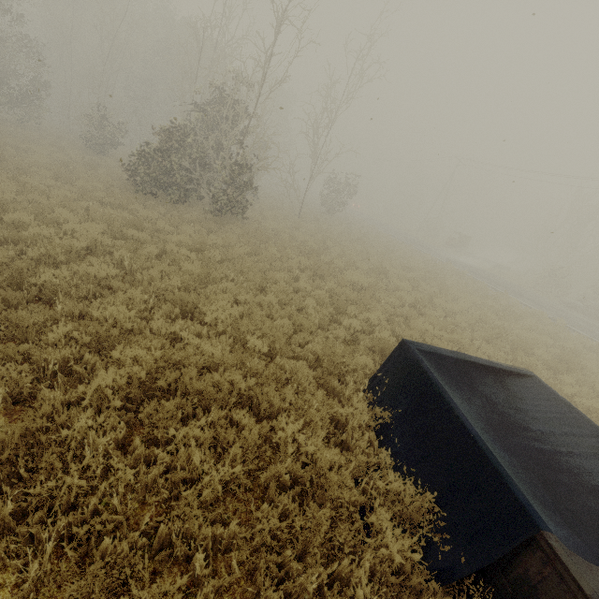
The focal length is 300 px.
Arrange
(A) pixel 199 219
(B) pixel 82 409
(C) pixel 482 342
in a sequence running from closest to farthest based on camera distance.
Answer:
1. (B) pixel 82 409
2. (C) pixel 482 342
3. (A) pixel 199 219

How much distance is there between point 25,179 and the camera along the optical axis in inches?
413

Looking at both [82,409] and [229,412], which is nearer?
[82,409]

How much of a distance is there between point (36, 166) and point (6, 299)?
1221 centimetres

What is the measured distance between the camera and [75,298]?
19.0 ft

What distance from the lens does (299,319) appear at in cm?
761

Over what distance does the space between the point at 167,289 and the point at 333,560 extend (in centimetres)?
609

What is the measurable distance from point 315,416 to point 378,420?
1323 millimetres

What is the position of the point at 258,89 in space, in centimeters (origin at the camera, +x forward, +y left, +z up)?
(1312, 178, 921)

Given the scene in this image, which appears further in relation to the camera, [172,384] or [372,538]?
[172,384]

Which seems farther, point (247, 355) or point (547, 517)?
point (247, 355)

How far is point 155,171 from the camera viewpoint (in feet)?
47.1

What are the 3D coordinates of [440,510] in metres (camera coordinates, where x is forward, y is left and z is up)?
(3.37, -1.58, -2.37)

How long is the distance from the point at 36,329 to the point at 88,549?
3.33m

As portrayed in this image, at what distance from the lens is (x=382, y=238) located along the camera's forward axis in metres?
28.2

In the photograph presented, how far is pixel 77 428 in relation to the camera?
10.7 feet

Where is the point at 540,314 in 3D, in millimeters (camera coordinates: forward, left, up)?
(16406, -13202, -846)

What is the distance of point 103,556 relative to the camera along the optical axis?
2.63 m

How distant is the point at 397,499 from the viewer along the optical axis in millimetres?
3848

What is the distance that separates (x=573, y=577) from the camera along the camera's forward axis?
7.65 feet

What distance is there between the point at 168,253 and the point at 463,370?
766 centimetres

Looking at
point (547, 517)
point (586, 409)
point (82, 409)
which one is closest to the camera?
point (547, 517)
